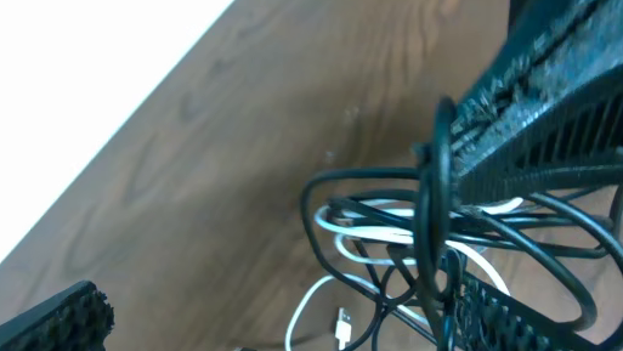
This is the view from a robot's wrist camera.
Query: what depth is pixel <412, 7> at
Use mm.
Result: approx. 563 millimeters
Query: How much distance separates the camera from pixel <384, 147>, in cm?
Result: approx. 45.0 centimeters
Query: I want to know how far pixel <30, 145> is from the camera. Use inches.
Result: approx. 17.8 inches
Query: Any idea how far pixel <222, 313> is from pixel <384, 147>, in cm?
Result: approx. 24.6 centimeters
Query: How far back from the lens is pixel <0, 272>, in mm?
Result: approx. 453 millimeters
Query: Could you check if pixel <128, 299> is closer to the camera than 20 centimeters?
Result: no
